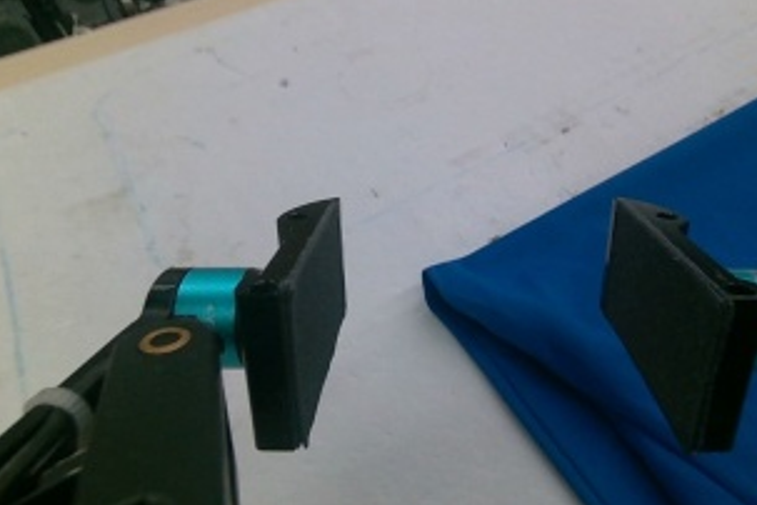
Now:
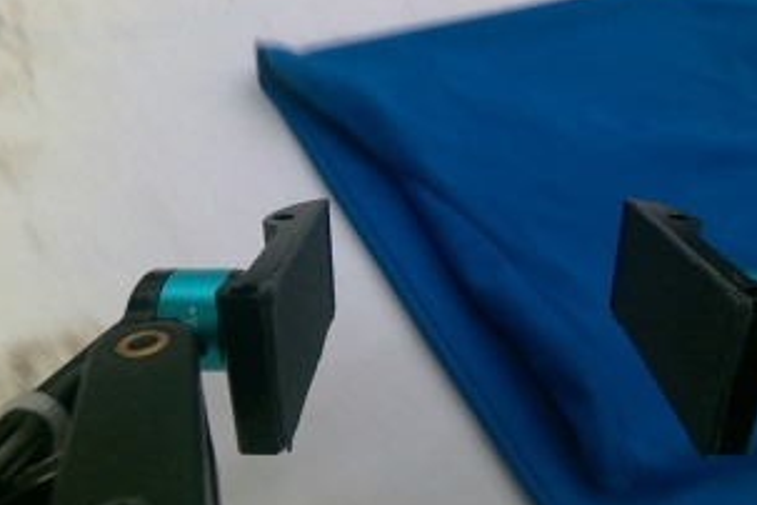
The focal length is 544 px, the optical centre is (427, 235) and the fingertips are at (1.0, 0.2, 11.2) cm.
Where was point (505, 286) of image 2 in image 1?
out of view
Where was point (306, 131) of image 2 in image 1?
[490, 361]
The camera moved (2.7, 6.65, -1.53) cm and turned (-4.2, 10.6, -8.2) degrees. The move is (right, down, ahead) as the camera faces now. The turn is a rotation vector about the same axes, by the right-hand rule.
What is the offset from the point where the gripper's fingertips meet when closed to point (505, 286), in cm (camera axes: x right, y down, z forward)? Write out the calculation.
Match in image 1: out of view, so can't triangulate
Estimated depth ≈ 16.8 cm
Right of the camera = (x − centre x) × depth / focal length = (505 − 427) × 16.8 / 544 = 2.4 cm
Down from the camera = (y − centre y) × depth / focal length = (286 − 235) × 16.8 / 544 = 1.6 cm
Offset = (right, down, depth) − fingertips = (2.4, 1.6, 16.8) − (1.0, 0.2, 11.2) = (1.4, 1.4, 5.6) cm
Between the fingers? no
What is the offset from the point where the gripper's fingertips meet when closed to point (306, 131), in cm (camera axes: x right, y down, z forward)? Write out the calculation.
Match in image 1: (490, 361)
Lens distortion: small
Corrected for the turn = (490, 361) rotated by (4.2, -10.6, 8.2) degrees = (374, 320)
Shift in y = 320 − 131 = 189 px
Pixels from centre = 320 − 235 = 85 px
Depth = (focal length × move down − pixels from centre × move ahead) / shift = (544 × 6.65 − 85 × (-1.53)) / 189 = (3617.6 − (-130.05)) / 189 = 3747.65 / 189 = 19.8 cm
Right of the camera = (x − centre x) × depth / focal length = (306 − 427) × 19.8 / 544 = -4.4 cm
Down from the camera = (y − centre y) × depth / focal length = (131 − 235) × 19.8 / 544 = -3.8 cm
Offset = (right, down, depth) − fingertips = (-4.4, -3.8, 19.8) − (1.0, 0.2, 11.2) = (-5.4, -4.0, 8.6) cm
Between the fingers? no
